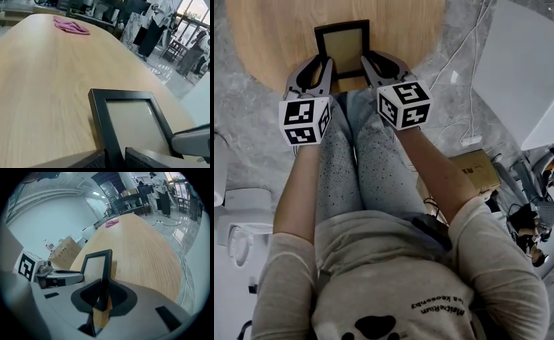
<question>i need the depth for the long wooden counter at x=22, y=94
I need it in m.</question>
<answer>0.14 m</answer>
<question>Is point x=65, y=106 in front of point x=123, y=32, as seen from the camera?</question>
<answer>Yes</answer>
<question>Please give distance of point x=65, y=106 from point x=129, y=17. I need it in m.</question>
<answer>3.19 m</answer>
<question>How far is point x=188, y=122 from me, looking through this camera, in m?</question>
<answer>0.23 m</answer>
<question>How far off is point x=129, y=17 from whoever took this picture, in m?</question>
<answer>2.72 m</answer>
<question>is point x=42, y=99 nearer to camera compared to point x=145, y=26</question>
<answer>Yes</answer>
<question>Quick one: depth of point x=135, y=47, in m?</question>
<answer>2.56 m</answer>
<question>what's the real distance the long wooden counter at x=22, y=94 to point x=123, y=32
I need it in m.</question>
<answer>2.89 m</answer>
